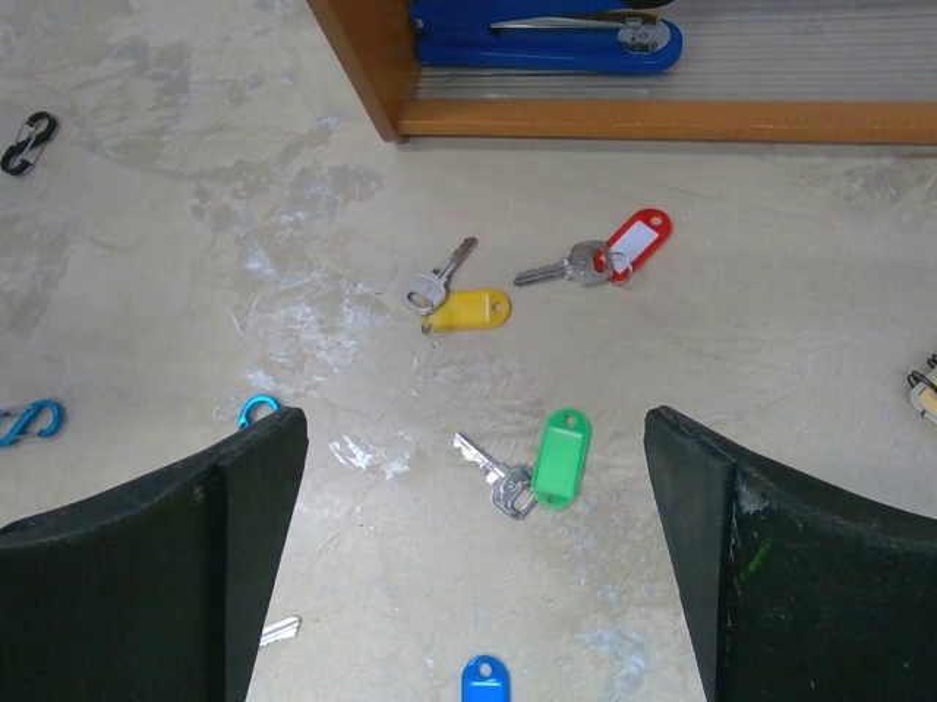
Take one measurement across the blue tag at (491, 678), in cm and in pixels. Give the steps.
Real size ≈ 2.2 cm
Edge pixels: (461, 678), (508, 678)
Apparent size = 508 - 461 = 47 px
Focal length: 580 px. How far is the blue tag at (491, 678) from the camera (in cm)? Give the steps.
Depth = focal length * real size / apparent size = 580 * 2.2 / 47 = 27.1 cm
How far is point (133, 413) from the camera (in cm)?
33.3
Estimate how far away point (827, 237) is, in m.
0.29
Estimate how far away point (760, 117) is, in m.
0.29
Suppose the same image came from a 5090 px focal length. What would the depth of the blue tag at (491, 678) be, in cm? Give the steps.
Depth = focal length * real size / apparent size = 5090 * 2.2 / 47 = 238.3 cm
